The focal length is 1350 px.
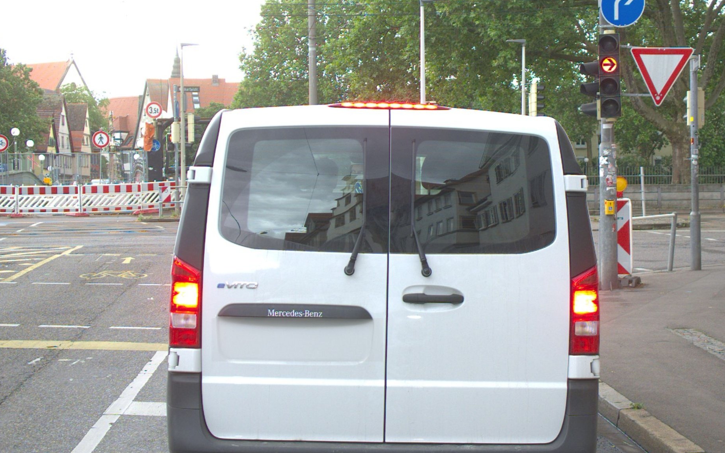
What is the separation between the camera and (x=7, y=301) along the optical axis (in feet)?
51.7

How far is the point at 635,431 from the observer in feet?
27.4

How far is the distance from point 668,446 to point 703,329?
6.03 m

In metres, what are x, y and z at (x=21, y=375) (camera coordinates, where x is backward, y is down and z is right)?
(-10.48, 1.15, -2.64)

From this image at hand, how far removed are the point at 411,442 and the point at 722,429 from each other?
11.0 ft

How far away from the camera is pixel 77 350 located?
466 inches

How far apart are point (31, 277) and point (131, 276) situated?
139 centimetres

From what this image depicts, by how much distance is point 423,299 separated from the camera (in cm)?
543

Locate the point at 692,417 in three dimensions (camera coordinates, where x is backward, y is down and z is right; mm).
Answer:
(-8505, 1196, 2076)

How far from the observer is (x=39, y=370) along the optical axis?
35.3 ft

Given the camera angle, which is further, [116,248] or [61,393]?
[116,248]

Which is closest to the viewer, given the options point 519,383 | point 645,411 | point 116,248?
point 519,383

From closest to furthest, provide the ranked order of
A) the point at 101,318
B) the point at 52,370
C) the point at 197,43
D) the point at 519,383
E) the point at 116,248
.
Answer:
the point at 519,383 < the point at 52,370 < the point at 101,318 < the point at 116,248 < the point at 197,43

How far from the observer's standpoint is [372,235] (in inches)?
214

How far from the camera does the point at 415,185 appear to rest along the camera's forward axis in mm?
5483

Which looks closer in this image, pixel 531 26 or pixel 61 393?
pixel 61 393

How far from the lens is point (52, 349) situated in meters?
11.8

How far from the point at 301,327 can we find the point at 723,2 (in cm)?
4881

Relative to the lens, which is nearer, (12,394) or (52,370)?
(12,394)

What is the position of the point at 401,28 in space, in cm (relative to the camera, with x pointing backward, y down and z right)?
(-4832, -702, 139)

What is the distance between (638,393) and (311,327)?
454cm

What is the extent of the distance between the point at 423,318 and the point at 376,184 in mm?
572

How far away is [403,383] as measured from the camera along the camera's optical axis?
5.43m
